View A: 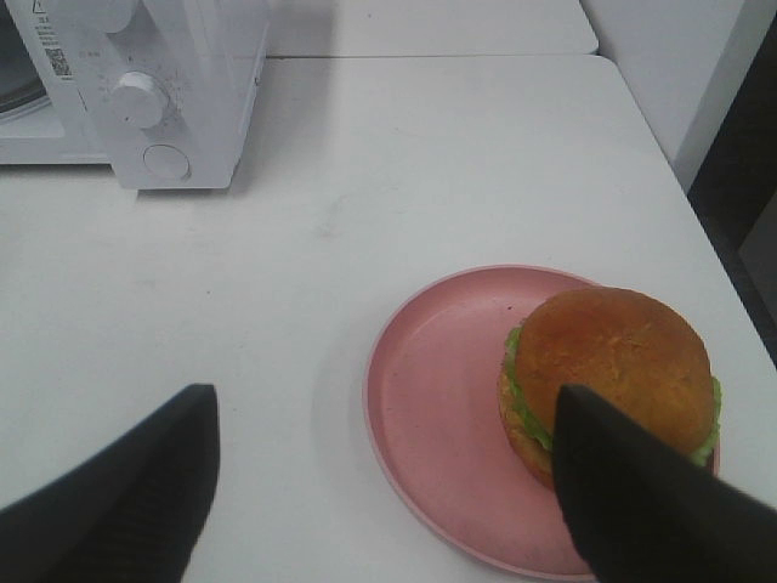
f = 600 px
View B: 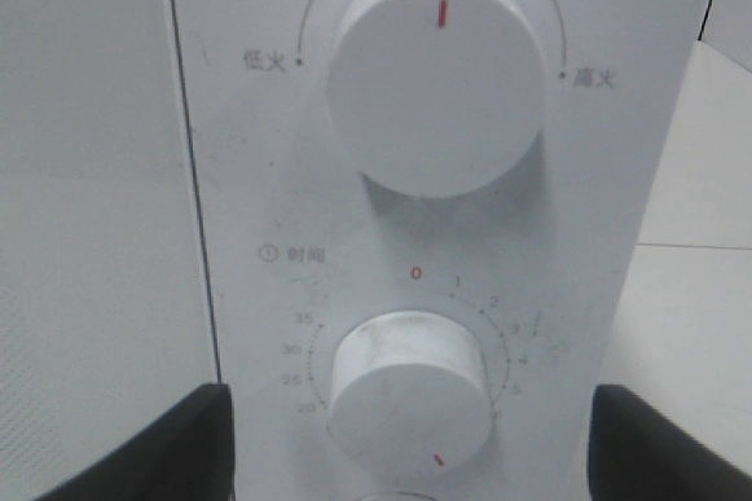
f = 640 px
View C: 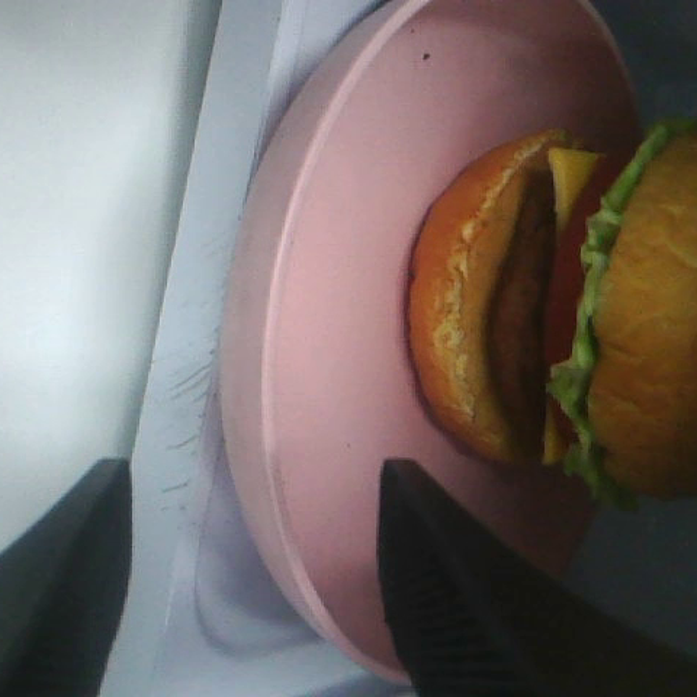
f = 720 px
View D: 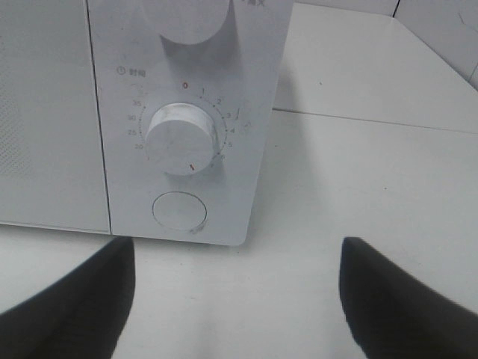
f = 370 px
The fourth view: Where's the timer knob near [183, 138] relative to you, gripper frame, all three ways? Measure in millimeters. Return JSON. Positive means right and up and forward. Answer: {"right_mm": -27, "up_mm": 16, "forward_mm": 84}
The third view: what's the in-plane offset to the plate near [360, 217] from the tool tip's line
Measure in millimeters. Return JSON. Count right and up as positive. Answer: {"right_mm": 32, "up_mm": 24}
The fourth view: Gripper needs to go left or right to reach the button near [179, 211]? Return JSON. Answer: {"value": "left"}
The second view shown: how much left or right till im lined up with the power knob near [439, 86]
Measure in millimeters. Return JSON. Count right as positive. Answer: {"right_mm": 4}
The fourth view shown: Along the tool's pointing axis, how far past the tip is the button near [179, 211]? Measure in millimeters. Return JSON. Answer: {"value_mm": 119}
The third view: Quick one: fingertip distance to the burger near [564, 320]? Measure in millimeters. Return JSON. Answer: {"value_mm": 123}
